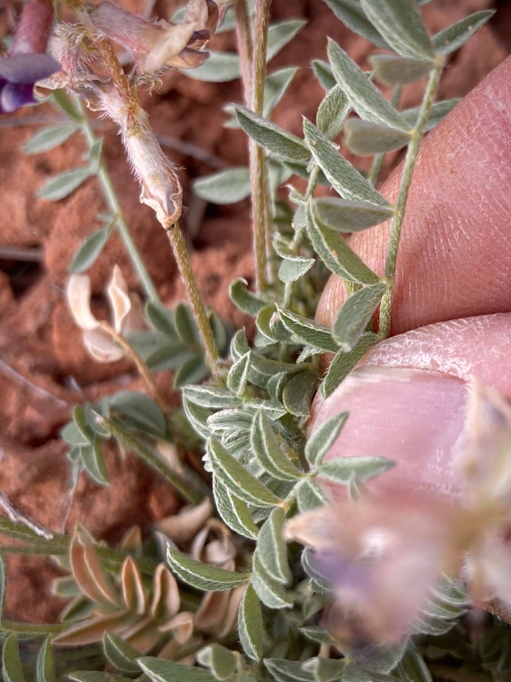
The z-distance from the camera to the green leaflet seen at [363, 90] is 73 mm.
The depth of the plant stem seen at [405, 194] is 74 mm.
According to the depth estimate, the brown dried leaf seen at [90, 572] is 97 mm from the camera.
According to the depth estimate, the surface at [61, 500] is 117 mm from the camera.
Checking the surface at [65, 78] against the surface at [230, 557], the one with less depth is the surface at [65, 78].
